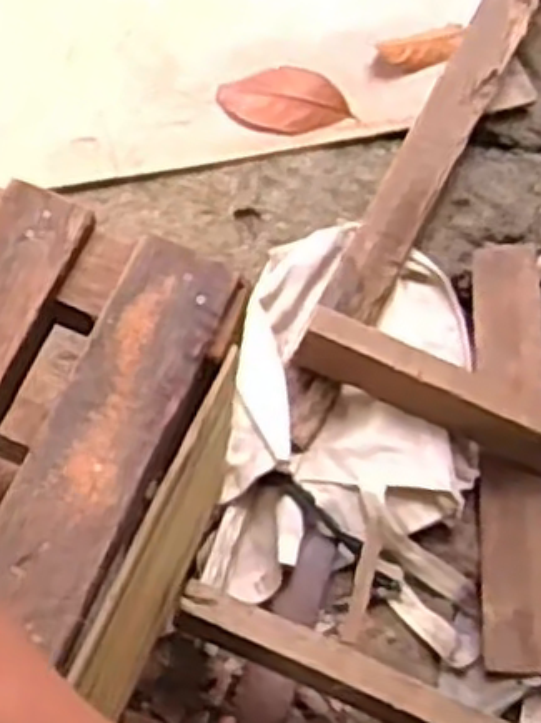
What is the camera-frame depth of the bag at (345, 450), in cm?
99.7
